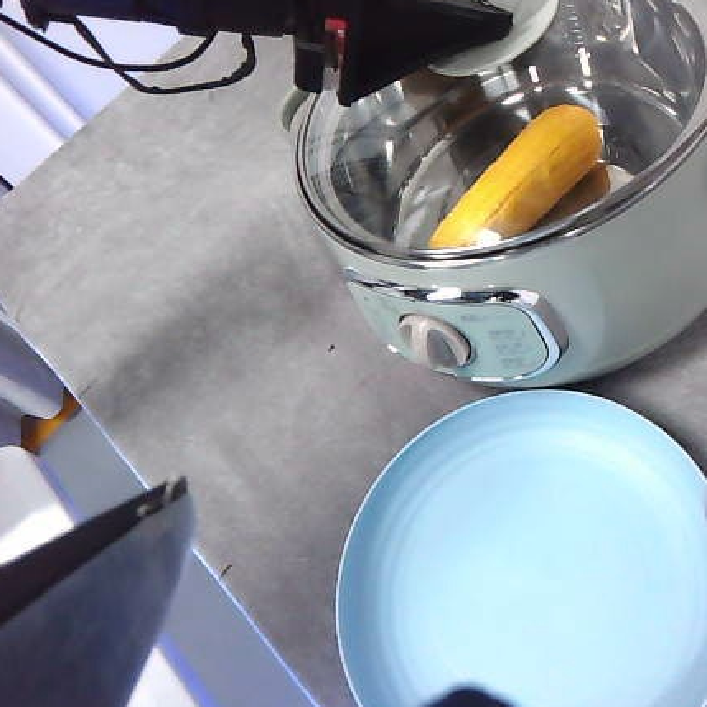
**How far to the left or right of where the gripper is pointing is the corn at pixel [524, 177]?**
right by 39 mm

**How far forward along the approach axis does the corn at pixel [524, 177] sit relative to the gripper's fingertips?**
approximately 314 mm

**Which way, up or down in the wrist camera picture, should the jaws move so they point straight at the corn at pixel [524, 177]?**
up

